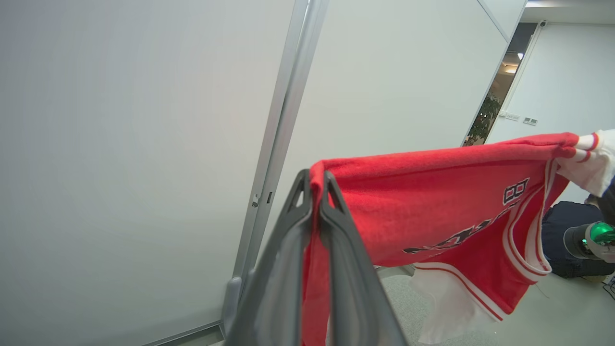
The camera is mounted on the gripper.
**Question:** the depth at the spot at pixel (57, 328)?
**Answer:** I'd estimate 40.4 cm.

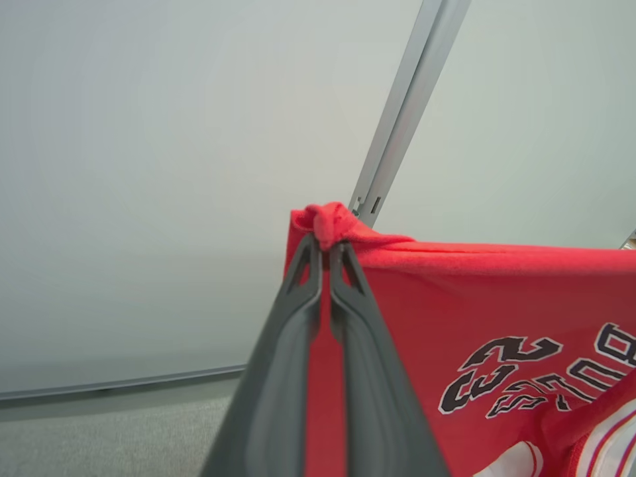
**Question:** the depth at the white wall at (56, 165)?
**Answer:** I'd estimate 28.7 cm.

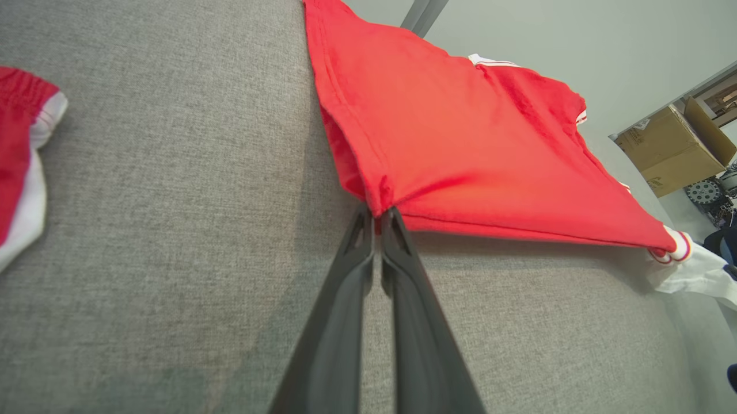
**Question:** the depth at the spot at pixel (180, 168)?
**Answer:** I'd estimate 12.0 cm.

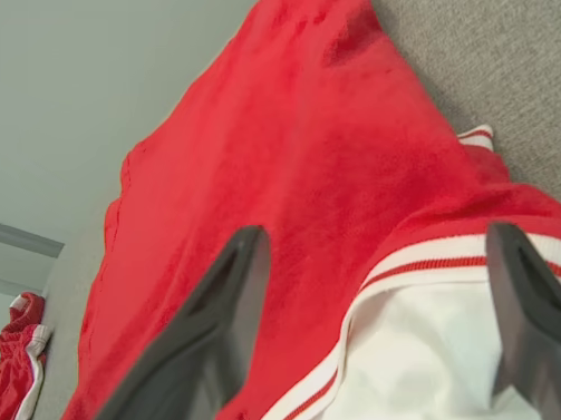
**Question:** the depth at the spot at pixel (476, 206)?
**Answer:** I'd estimate 15.1 cm.

